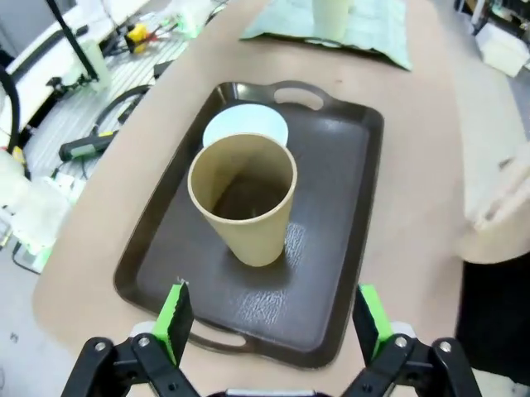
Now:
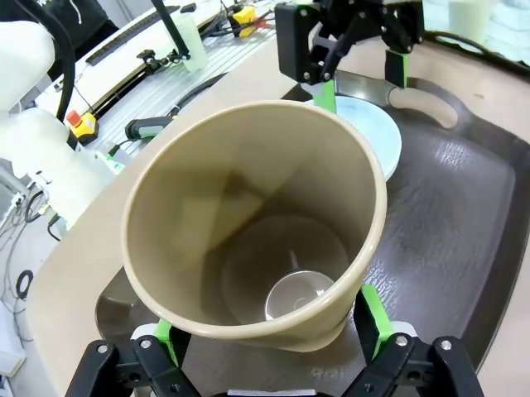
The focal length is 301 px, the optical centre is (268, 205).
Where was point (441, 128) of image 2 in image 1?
[312, 111]
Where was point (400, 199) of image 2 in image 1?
hidden
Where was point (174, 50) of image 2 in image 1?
[82, 75]
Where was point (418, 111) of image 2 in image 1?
[295, 102]
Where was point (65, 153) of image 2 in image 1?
[24, 185]
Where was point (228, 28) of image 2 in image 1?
[124, 46]
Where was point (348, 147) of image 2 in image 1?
[267, 144]
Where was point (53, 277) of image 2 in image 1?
[55, 285]
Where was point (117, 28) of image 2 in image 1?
[12, 57]
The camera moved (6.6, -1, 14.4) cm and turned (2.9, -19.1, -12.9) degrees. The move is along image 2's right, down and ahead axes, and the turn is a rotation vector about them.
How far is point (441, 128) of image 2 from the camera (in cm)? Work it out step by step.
Same point in image 1: (312, 111)
Lens distortion: too large to triangulate
Depth by eye: about 28.4 cm
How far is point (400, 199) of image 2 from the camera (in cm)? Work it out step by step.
Same point in image 1: hidden, so can't triangulate
Depth by eye: about 25.2 cm
